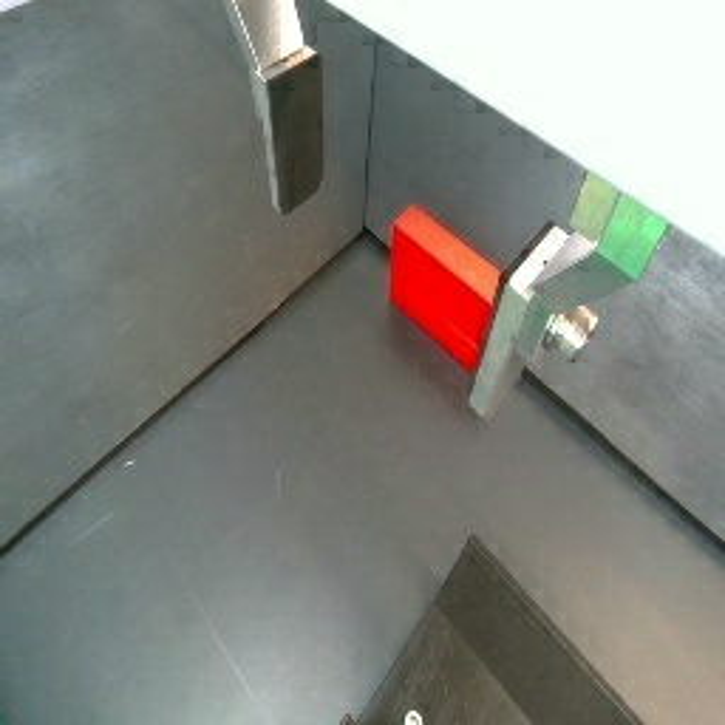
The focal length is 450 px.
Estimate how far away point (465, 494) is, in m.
0.302
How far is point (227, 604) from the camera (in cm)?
27.0
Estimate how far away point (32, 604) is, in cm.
27.1
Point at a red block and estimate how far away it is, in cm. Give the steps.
Location: (446, 287)
Edges: (414, 318), (473, 253)
Span in pixels = √((473 − 414)² + (318 − 253)²) = 88 px
Actual span ≈ 6.6 cm
Distance = focal length × actual span ÷ span in pixels = 450 × 6.6 ÷ 88 = 33.8 cm
